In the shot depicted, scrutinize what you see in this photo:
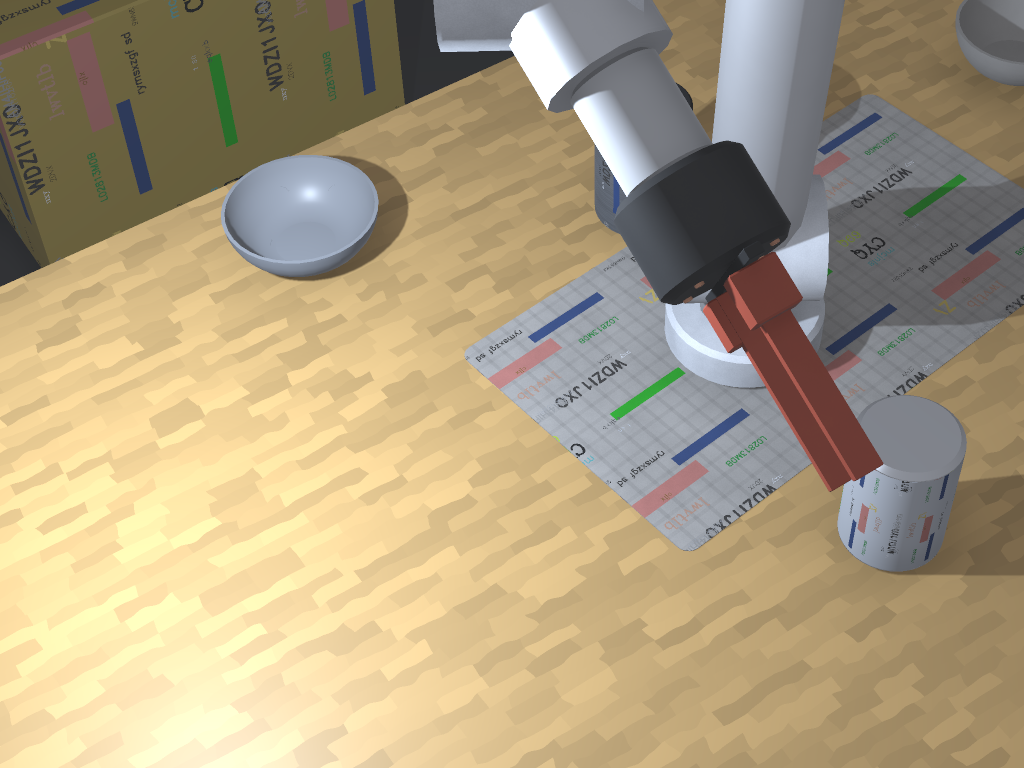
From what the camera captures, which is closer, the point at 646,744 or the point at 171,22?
the point at 646,744

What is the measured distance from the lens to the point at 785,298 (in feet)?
2.65

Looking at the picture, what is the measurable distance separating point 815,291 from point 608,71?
1.555 ft

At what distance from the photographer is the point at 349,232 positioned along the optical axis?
1.45 meters

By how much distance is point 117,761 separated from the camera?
3.741ft

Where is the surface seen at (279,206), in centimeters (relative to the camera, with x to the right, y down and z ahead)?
(-19.5, -14.9, 146.6)

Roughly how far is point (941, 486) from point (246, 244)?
603 millimetres

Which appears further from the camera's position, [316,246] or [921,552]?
[316,246]

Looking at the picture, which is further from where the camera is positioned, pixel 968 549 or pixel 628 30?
pixel 968 549

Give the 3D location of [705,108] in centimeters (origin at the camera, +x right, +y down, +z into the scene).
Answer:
(17.1, -24.4, 154.6)

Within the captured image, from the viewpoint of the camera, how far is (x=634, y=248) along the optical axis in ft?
2.76

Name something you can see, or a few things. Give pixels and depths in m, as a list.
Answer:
- can (906,487): 1.140 m

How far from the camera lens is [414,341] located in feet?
4.51

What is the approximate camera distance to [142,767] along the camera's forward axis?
1.14 m

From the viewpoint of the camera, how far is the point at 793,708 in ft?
3.77

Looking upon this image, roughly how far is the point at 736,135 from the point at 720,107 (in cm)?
2.1

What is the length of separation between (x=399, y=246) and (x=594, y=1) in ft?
2.08

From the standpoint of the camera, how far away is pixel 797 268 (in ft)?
4.11
